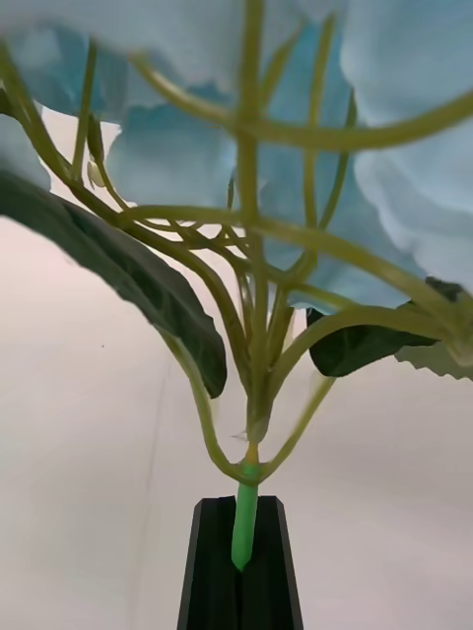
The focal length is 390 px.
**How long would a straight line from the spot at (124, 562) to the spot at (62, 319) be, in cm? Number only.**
21.3

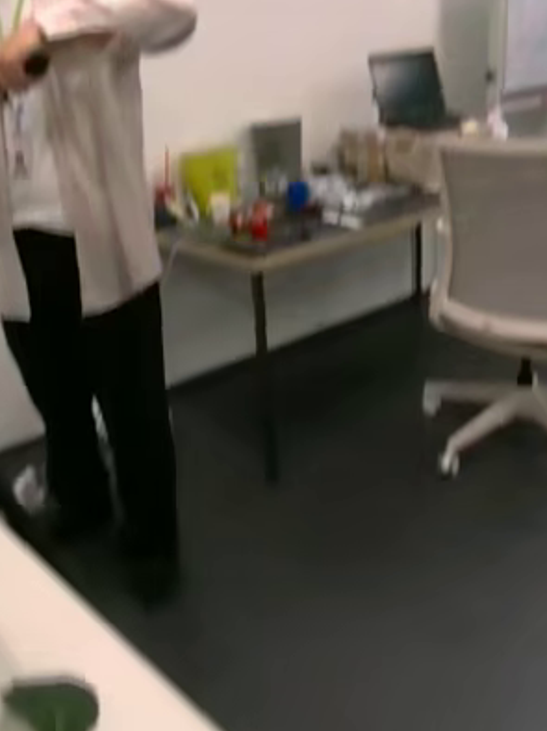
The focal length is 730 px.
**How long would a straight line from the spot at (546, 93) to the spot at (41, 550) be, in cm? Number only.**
332.1

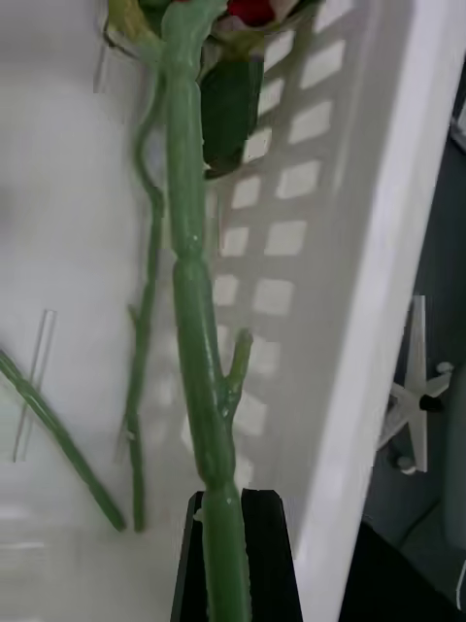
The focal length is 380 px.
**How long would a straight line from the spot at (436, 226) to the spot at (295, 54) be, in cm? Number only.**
147.4

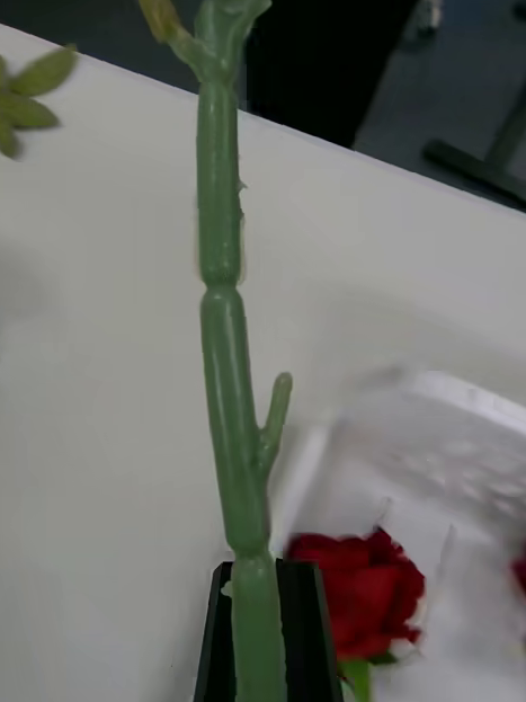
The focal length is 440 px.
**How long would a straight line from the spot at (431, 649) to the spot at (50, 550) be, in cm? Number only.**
26.5

